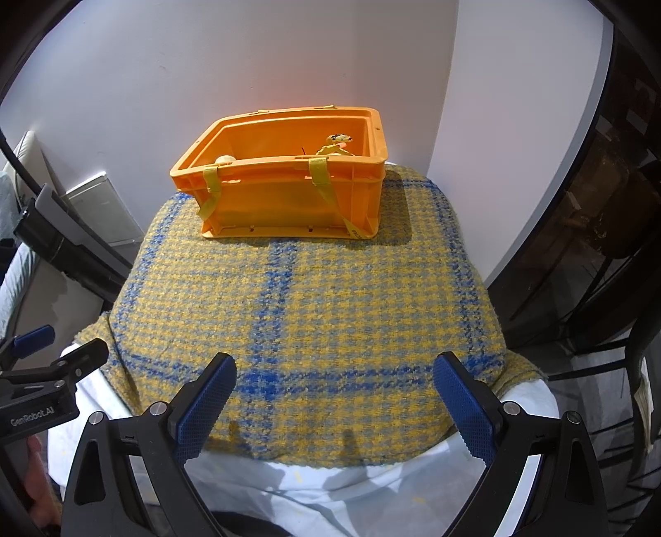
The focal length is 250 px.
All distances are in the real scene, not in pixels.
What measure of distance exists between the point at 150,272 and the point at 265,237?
8.25 inches

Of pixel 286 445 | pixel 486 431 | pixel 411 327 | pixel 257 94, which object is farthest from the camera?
pixel 257 94

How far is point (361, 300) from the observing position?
1.040 ft

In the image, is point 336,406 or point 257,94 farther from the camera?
point 257,94

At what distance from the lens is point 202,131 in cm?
42.6

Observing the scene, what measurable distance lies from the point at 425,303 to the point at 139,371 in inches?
15.77

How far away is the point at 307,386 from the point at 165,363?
19.3 cm

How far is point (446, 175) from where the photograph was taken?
0.44m

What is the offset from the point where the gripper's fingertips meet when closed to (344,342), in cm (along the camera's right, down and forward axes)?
(0.6, 3.2, 15.8)

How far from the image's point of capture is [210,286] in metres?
0.33

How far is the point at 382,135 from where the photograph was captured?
11.54 inches

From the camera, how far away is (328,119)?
0.35 meters

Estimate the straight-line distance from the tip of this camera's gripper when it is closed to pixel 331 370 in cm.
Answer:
15.2

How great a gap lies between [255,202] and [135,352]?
28.1cm

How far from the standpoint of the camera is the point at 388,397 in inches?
9.88

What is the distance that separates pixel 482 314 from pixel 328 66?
19.38 inches

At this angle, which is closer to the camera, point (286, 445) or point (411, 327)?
point (286, 445)

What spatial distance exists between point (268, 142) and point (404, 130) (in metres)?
0.28

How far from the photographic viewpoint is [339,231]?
0.37 m

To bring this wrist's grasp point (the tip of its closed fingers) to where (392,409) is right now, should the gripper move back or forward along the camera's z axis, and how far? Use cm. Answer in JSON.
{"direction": "forward", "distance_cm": 11.5}

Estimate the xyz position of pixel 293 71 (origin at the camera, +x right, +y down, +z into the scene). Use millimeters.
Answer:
(-83, -393, 347)

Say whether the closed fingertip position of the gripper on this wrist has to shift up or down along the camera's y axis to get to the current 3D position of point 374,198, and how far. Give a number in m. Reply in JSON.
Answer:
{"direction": "up", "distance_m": 0.144}

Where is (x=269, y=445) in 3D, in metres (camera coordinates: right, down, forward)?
(-0.073, 0.174, 0.225)

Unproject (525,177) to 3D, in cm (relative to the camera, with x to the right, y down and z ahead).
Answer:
(21.8, -12.2, 21.7)

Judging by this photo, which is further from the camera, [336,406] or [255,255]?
[255,255]

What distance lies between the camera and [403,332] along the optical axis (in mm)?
292

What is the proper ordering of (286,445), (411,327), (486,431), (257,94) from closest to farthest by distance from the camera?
(486,431) → (286,445) → (411,327) → (257,94)
